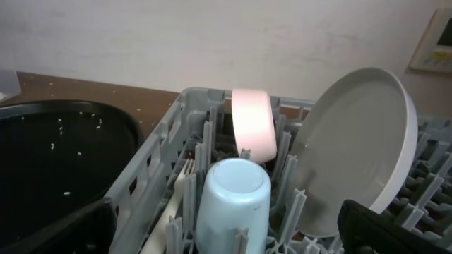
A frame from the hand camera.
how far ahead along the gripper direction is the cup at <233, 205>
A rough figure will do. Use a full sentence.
The approach depth from the fingertips to the cup at <233, 205> is about 0.07m.
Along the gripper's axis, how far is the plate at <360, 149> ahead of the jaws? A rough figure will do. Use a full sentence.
To be level with the plate at <360, 149>, the gripper must still advance 0.13m.
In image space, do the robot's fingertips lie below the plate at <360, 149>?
Yes.
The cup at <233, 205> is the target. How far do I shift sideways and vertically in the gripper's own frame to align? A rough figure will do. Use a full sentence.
In the gripper's frame, pointing the fingers straight at the cup at <233, 205> calls for a shift of 0.01m right and 0.06m down.
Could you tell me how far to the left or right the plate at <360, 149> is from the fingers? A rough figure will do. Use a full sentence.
To line the gripper up with the plate at <360, 149>, it needs to move 0.14m right.
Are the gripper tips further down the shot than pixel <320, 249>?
No.
